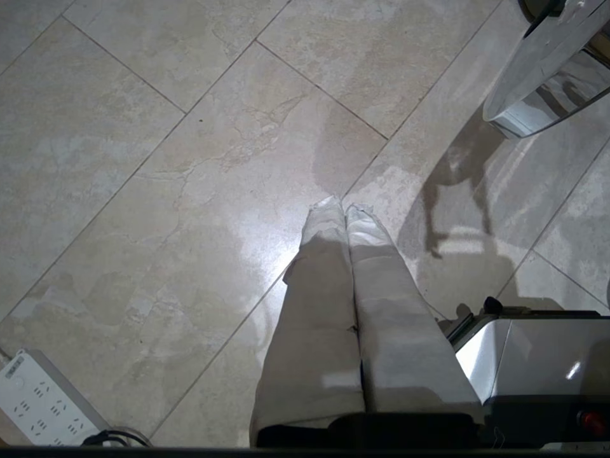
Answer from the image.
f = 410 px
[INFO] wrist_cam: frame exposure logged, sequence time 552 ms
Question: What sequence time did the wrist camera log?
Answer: The wrist camera logged a sequence time of 552 ms.

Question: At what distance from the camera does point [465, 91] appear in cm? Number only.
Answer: 81.5

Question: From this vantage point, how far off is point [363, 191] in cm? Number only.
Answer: 78.9

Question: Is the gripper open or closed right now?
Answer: The gripper looks closed, with its two pale fingers side by side and their tips nearly touching.

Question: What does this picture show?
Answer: Two pale, covered gripper fingers point out over a beige tiled floor, with a white power strip at the lower left and shiny metallic objects on the right.

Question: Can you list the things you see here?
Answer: Pale gripper fingers, floor tiles, a white power strip, dark cables, shiny metallic objects

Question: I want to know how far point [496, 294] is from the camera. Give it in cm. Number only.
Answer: 75.7

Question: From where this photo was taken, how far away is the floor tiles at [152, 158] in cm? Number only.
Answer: 80.9

